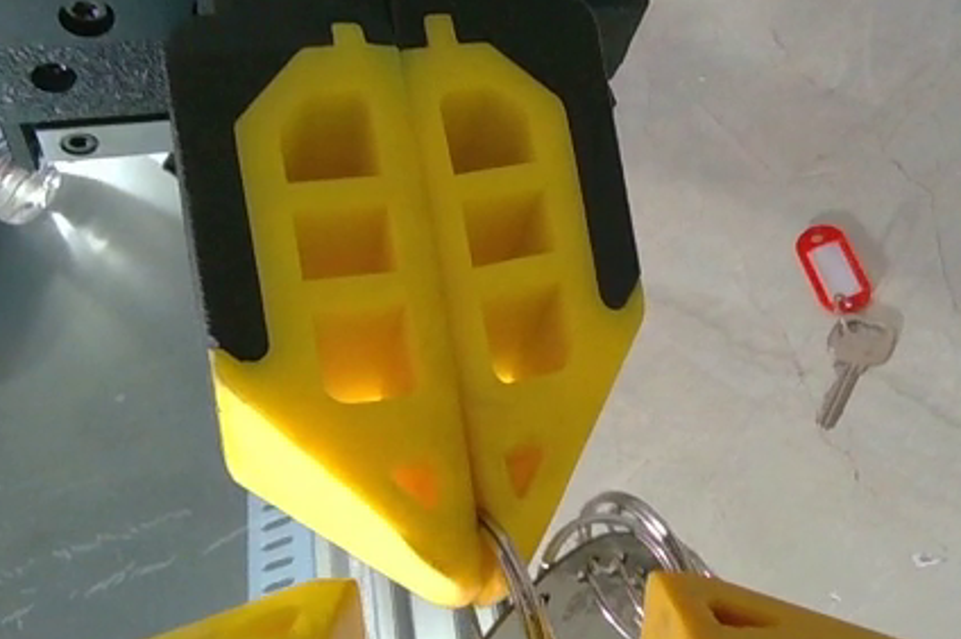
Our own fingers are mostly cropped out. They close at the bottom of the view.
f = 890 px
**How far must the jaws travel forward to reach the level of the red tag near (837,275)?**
29.1 cm

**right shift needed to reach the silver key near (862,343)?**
Yes

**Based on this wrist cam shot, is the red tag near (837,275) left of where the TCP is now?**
No

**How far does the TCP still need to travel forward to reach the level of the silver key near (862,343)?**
26.1 cm

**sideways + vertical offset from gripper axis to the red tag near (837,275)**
15.3 cm right, 9.6 cm down

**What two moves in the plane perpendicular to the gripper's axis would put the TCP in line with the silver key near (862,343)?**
15.7 cm right, 11.4 cm down

